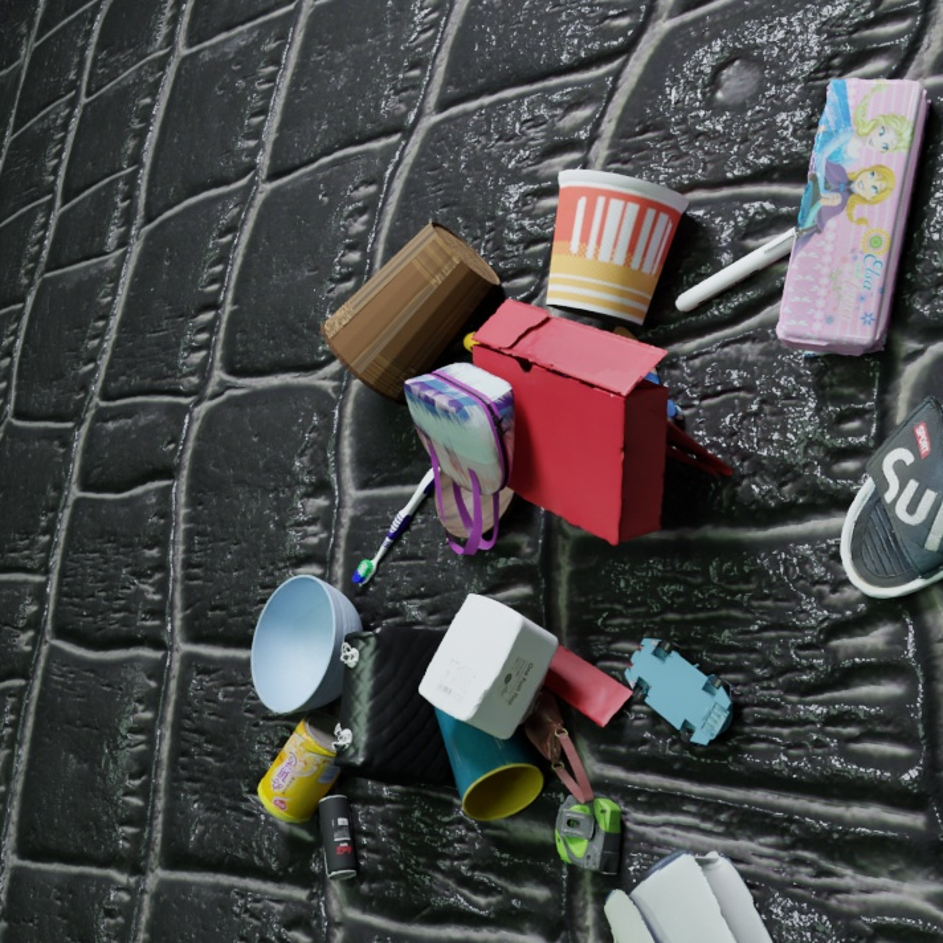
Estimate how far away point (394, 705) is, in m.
1.146
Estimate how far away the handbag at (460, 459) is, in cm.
109.4
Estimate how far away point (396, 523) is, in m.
1.333
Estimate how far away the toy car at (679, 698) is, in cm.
101.0
